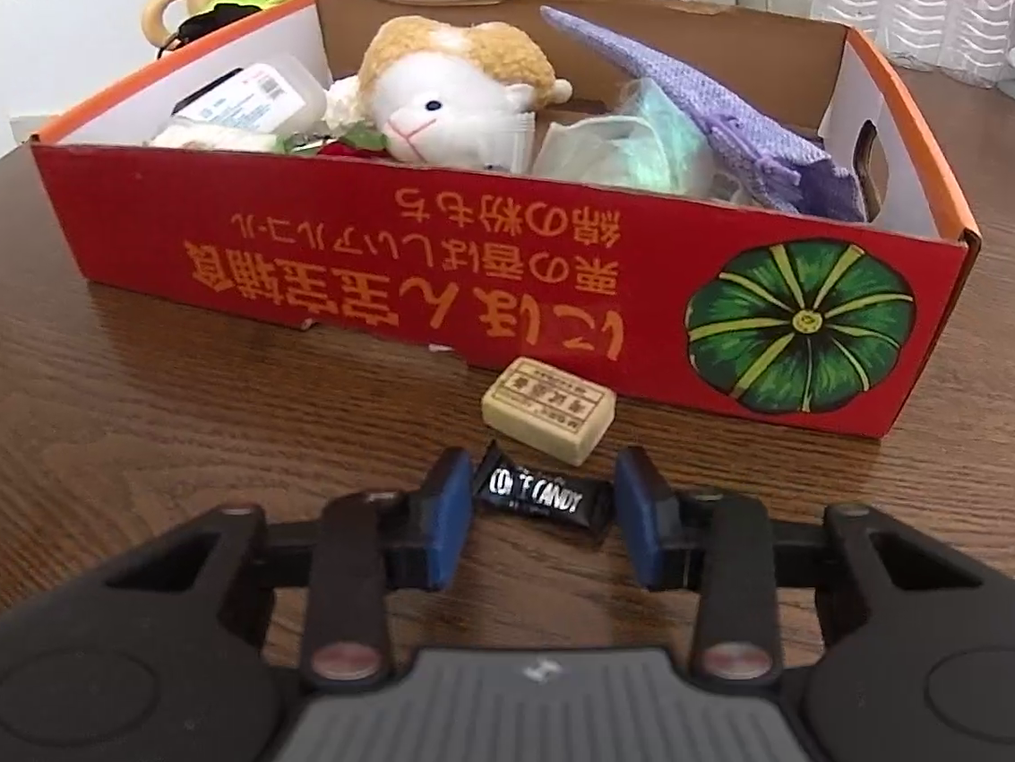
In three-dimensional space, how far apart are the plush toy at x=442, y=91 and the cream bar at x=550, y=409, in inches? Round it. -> 6 inches
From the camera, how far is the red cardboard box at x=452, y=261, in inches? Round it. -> 7 inches
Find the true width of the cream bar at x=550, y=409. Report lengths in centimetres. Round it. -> 2 centimetres
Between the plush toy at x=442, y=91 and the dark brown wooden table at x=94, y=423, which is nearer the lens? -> The dark brown wooden table
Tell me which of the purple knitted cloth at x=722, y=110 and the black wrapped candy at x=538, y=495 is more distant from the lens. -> The purple knitted cloth
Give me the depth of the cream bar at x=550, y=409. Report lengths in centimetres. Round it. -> 18 centimetres
